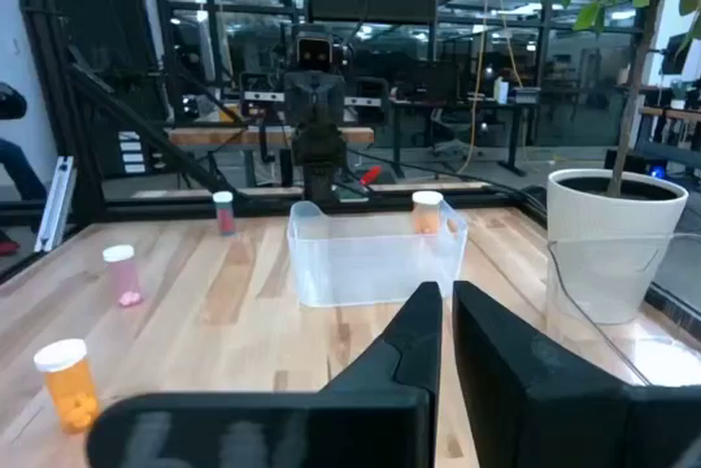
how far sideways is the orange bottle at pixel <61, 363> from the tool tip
0.237 metres to the left.
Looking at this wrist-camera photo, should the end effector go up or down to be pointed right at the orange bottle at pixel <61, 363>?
Down.
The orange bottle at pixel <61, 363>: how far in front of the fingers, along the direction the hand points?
Around 0.126 metres.
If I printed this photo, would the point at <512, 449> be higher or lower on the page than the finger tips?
Lower.
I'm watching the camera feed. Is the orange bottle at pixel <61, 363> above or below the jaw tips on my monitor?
Below.
